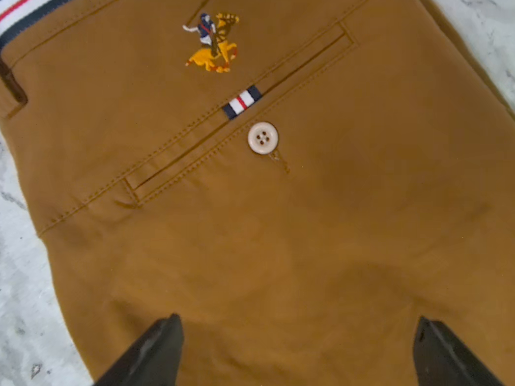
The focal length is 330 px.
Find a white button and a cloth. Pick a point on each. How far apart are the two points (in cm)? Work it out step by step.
White button: at (263, 134), depth: about 18.8 cm
Cloth: at (407, 210), depth: about 19.2 cm
Difference in the image plane: about 9.2 cm
Depth difference = 19.2 - 18.8 = 0.4 cm
Straight-line distance = sqrt(difference in the image plane^2 + depth difference^2) = sqrt(9.2^2 + 0.4^2) = 9.2 cm
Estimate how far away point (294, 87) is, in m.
0.191
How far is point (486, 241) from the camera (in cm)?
19.5
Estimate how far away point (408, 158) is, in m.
0.196
